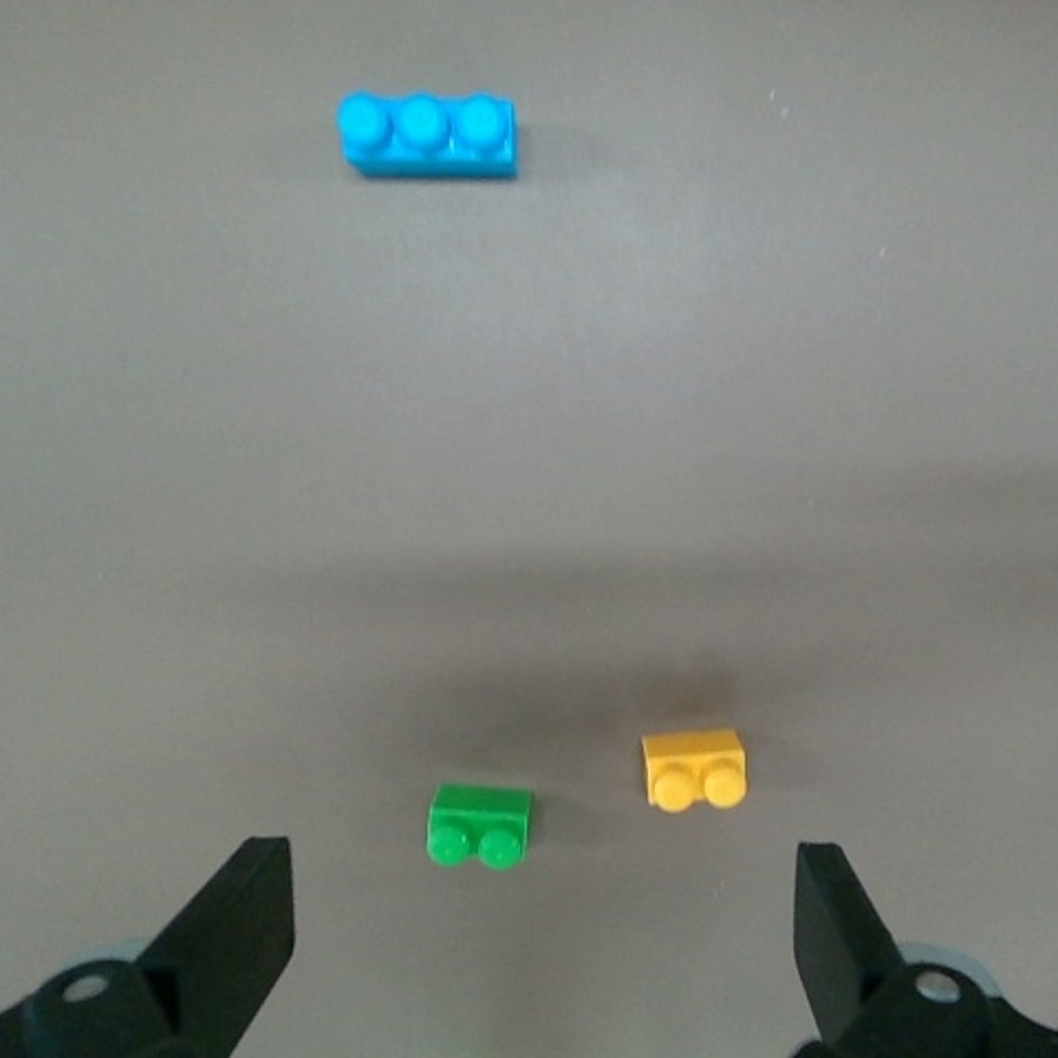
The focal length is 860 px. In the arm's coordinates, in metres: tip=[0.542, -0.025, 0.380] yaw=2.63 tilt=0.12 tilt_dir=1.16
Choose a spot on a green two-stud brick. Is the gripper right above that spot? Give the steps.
Green two-stud brick: at (474, 821)
Going straight down, the gripper lands at: (577, 510)
Offset right in the picture: about -0.069 m
Offset up in the picture: about -0.189 m
Picture right, in the arm's axes = (cos(yaw), sin(yaw)) = (cos(2.63), sin(2.63)) = (-0.872, 0.490)
Picture up, in the arm's axes = (-sin(yaw), cos(yaw)) = (-0.490, -0.872)
Move = offset right * picture right + offset up * picture up = -0.069 * (-0.872, 0.490) + (-0.189) * (-0.490, -0.872) = (0.153, 0.131) m
Target = tip + move = (0.542, -0.025) + (0.153, 0.131) = (0.695, 0.106) m
Length of the move = sqrt(0.153^2 + 0.131^2) = 0.201 m
Lined up (within 0.02 m)? 0.201 >= 0.02, so no
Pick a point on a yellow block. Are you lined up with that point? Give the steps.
Yellow block: at (691, 765)
Going straight down, the gripper lands at: (577, 510)
Offset right in the picture: about 0.067 m
Offset up in the picture: about -0.158 m
Picture right, in the arm's axes = (cos(yaw), sin(yaw)) = (cos(2.63), sin(2.63)) = (-0.872, 0.490)
Picture up, in the arm's axes = (-sin(yaw), cos(yaw)) = (-0.490, -0.872)
Move = offset right * picture right + offset up * picture up = 0.067 * (-0.872, 0.490) + (-0.158) * (-0.490, -0.872) = (0.019, 0.171) m
Target = tip + move = (0.542, -0.025) + (0.019, 0.171) = (0.561, 0.146) m
Length of the move = sqrt(0.019^2 + 0.171^2) = 0.172 m
Lined up (within 0.02 m)? 0.172 >= 0.02, so no
